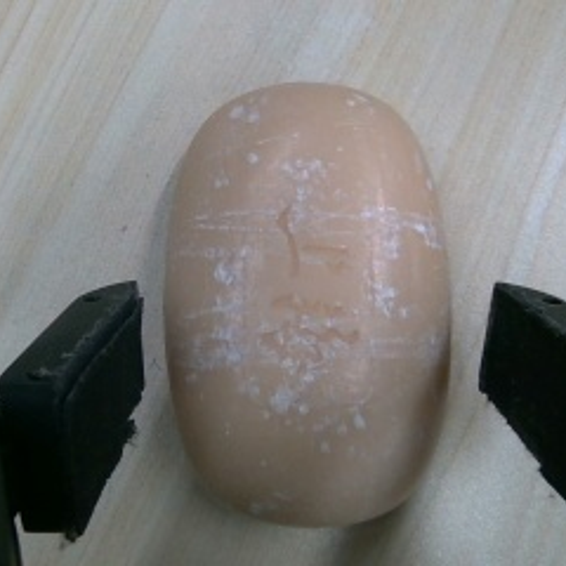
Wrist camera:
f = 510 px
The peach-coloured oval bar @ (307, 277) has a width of 5.6 centimetres.
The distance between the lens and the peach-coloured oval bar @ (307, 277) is 9.6 centimetres.
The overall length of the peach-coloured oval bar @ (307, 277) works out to 8.8 centimetres.
